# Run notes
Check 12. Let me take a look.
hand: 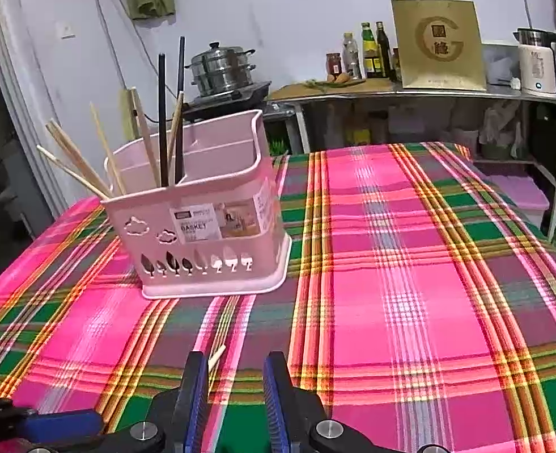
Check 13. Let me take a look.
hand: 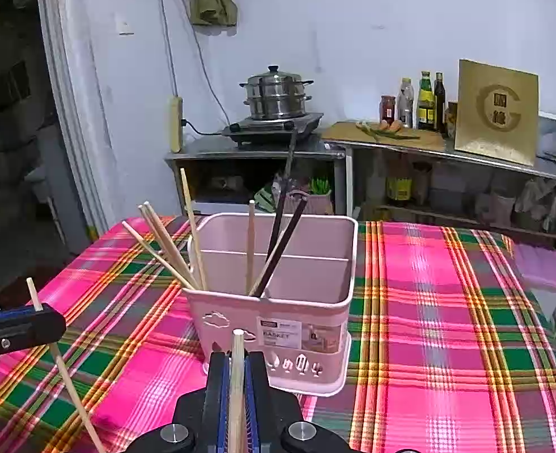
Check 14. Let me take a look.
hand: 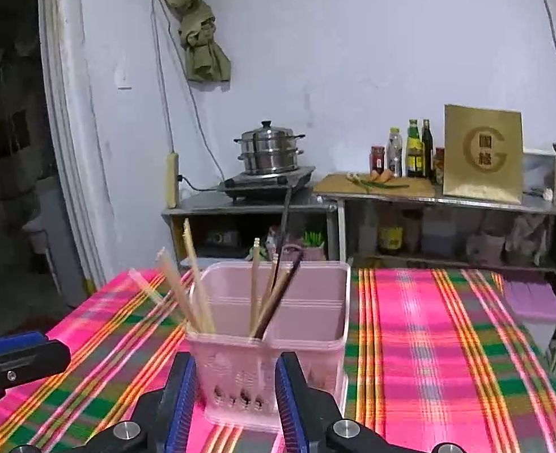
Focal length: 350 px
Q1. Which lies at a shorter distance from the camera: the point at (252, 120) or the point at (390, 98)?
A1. the point at (390, 98)

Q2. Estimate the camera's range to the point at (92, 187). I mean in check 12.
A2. about 27 cm

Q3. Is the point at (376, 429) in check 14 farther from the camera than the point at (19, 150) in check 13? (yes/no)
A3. no

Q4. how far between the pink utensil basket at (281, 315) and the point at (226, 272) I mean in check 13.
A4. about 8 cm

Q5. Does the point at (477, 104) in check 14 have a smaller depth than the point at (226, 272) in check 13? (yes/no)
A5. no

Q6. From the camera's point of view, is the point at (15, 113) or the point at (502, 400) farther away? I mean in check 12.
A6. the point at (15, 113)

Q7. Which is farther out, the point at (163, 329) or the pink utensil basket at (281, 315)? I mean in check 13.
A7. the point at (163, 329)

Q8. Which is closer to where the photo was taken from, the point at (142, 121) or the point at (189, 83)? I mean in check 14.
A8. the point at (142, 121)

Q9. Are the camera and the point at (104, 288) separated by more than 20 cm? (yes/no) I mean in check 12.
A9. yes

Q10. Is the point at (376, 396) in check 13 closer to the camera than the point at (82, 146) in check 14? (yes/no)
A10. yes

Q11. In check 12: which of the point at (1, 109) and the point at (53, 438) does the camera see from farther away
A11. the point at (1, 109)

